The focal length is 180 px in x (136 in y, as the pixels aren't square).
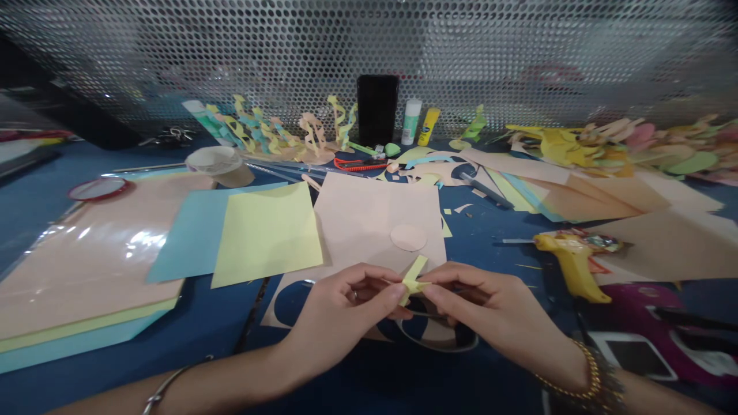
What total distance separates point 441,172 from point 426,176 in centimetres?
3.3

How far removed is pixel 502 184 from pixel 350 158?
315 millimetres

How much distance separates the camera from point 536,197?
329mm

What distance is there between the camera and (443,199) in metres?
0.324

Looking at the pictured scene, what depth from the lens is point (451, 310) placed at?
142mm

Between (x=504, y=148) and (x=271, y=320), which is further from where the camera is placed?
(x=504, y=148)

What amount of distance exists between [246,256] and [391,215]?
0.717 feet

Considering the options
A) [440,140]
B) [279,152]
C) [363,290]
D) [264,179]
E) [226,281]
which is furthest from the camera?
[440,140]

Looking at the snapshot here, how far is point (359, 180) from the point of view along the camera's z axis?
33.8cm

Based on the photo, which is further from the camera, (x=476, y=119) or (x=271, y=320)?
(x=476, y=119)

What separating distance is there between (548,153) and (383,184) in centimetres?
38.1

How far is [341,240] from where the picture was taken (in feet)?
0.868

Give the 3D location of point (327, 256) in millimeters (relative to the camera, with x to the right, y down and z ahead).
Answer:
(-61, 90, 249)

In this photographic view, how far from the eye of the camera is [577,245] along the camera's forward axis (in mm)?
242

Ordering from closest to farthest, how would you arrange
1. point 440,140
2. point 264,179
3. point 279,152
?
point 264,179 < point 279,152 < point 440,140

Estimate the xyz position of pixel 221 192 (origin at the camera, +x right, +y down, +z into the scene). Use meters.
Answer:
(-0.270, -0.033, 0.325)

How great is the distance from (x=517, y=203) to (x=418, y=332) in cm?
30.4

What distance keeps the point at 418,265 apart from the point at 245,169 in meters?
0.367

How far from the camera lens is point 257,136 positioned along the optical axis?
14.47 inches

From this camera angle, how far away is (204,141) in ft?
1.470

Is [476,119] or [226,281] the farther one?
[476,119]

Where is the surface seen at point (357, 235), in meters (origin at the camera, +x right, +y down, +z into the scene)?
(-0.022, 0.056, 0.270)

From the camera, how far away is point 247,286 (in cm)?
22.5
